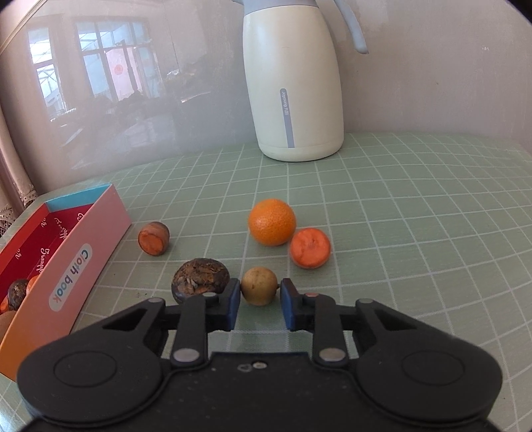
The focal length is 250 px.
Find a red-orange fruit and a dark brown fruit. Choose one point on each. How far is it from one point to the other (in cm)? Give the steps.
Red-orange fruit: at (310, 247), depth ≈ 17.5 cm
Dark brown fruit: at (199, 279), depth ≈ 15.9 cm
Difference in the image plane ≈ 7.9 cm
Depth difference = 17.5 - 15.9 = 1.6 cm
Straight-line distance = √(difference in the image plane² + depth difference²) = √(7.9² + 1.6²) = 8.1 cm
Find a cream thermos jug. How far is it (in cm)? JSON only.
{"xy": [294, 83], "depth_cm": 25.6}
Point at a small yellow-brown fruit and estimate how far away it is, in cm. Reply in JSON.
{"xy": [258, 281], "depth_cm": 13.1}
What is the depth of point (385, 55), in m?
0.305
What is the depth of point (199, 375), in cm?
4.9
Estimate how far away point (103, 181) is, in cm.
41.9
